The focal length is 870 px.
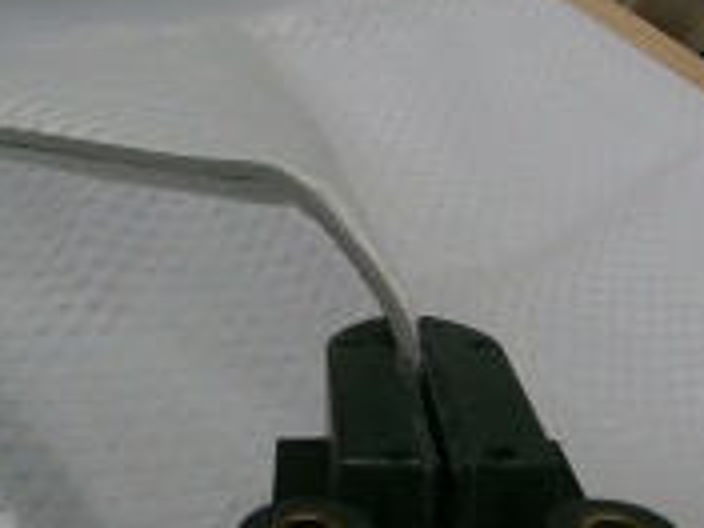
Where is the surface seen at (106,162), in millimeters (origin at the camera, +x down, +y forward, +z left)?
(-26, 227, 64)

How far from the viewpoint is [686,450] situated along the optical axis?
0.708 feet

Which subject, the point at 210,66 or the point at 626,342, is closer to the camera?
the point at 626,342

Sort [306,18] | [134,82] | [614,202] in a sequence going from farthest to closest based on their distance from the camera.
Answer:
[306,18], [614,202], [134,82]

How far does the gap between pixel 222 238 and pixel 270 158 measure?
37 mm

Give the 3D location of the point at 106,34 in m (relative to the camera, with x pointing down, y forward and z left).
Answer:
(-0.072, 0.277, 0.077)

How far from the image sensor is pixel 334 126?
10.76 inches

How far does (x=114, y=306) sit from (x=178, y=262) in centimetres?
2.2

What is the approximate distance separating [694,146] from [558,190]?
81mm

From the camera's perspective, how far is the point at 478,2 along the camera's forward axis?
14.42 inches

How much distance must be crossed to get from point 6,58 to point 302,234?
0.10 meters

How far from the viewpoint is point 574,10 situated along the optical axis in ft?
1.28

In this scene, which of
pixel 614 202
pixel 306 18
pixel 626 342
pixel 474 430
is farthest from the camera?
pixel 306 18

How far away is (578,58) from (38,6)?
20.5 centimetres

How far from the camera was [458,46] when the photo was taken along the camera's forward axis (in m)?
0.34

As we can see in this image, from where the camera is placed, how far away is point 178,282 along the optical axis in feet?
0.69

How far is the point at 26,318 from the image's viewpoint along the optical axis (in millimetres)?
189

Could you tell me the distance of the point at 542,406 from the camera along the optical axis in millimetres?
211

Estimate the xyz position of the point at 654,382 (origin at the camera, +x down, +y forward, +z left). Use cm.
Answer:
(3.1, 23.0, -8.0)

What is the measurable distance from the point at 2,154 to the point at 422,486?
17.5 centimetres

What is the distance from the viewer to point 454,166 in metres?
0.28

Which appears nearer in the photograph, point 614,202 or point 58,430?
point 58,430

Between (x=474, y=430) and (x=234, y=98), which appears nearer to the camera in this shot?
(x=474, y=430)
